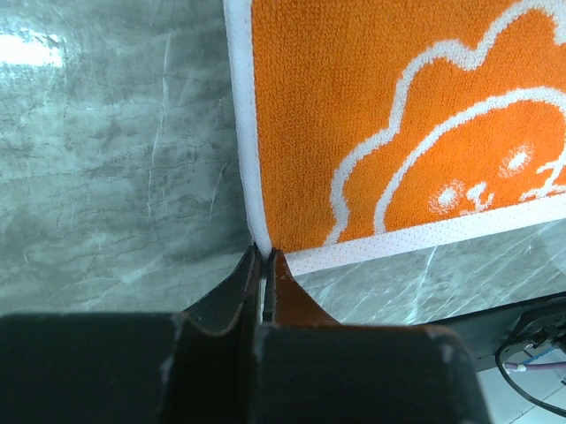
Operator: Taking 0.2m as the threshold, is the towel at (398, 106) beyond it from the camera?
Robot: No.
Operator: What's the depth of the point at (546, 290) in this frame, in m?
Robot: Approximately 0.311m.
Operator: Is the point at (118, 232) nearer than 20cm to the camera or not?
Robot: Yes.
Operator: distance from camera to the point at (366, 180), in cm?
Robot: Approximately 14.3cm.
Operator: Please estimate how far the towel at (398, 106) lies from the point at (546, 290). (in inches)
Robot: Approximately 11.5in.
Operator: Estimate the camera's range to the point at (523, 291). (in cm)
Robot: Approximately 29.5cm.
